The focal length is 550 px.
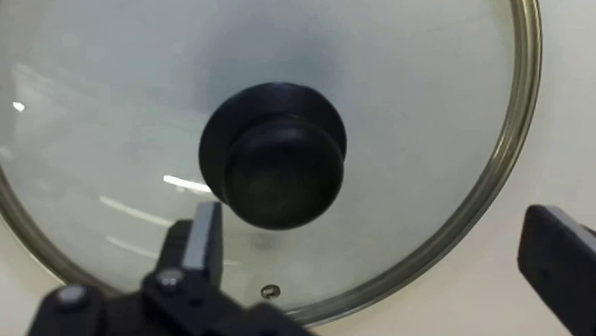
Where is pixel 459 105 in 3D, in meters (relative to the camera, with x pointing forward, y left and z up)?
(0.263, -0.076, 0.030)

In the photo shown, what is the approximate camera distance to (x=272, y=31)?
0.231 meters

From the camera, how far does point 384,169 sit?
27.4 centimetres

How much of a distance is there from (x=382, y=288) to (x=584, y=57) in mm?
151

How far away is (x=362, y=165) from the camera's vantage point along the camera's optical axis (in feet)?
0.888

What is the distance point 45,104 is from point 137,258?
0.091 meters

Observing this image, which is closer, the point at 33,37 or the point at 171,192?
the point at 33,37

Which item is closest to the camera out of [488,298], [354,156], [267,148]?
[267,148]

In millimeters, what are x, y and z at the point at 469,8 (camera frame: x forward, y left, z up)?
(241, -74, 69)

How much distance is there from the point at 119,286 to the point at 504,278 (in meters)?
0.217

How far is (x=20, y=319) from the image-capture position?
0.281 meters

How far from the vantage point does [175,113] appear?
0.792ft

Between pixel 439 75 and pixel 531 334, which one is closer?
pixel 439 75

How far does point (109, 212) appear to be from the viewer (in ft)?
0.852

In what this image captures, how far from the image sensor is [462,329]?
0.345 m

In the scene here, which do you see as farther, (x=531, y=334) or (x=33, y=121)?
(x=531, y=334)

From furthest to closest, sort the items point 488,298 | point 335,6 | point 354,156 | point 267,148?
point 488,298 → point 354,156 → point 335,6 → point 267,148

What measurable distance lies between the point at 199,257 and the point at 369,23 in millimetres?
150

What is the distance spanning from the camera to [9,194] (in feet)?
0.798

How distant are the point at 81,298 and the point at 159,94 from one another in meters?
0.147

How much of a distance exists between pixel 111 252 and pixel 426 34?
18.3 cm

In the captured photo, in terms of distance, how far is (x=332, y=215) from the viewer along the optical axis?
0.927 ft

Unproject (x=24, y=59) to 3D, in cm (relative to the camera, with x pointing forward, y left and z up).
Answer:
(21.8, 11.2, 4.4)
